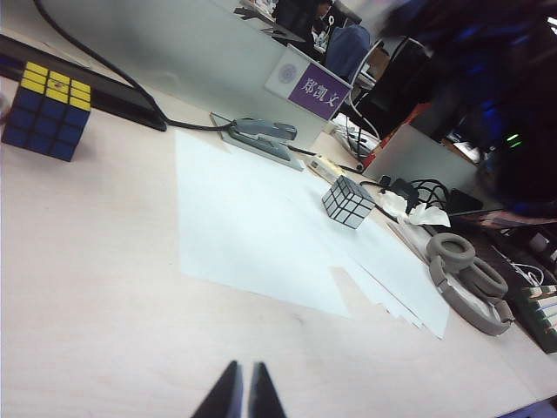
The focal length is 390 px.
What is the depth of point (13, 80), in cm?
43.8
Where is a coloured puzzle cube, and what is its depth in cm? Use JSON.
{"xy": [50, 106], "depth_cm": 34.5}
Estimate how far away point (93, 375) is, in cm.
24.0
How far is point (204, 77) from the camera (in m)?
0.687
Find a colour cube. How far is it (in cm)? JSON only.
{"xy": [349, 202], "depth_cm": 64.9}
